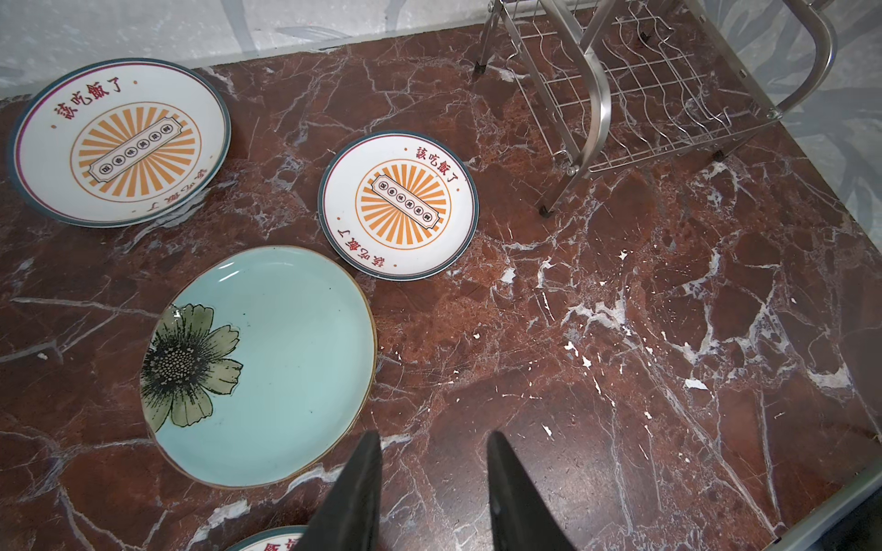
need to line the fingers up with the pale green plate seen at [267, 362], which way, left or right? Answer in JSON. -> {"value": "left"}
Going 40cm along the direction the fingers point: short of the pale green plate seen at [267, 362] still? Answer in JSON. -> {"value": false}
